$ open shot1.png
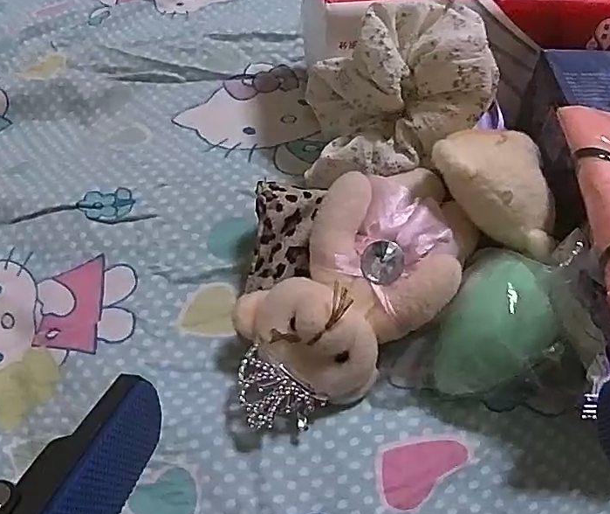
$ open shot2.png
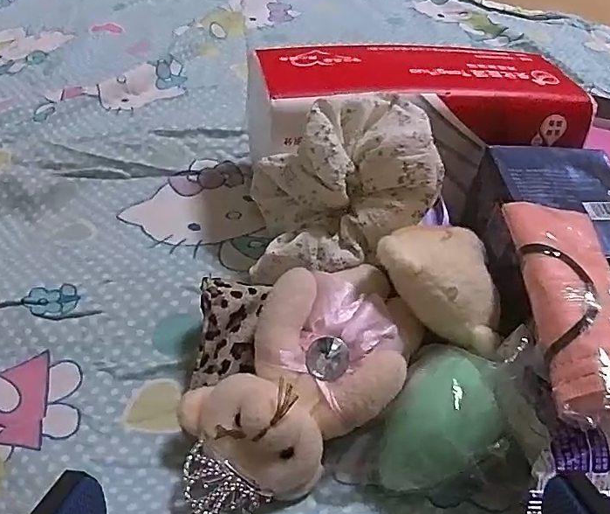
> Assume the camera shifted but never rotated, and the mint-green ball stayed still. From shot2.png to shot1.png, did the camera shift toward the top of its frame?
no
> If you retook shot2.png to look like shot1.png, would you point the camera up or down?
down
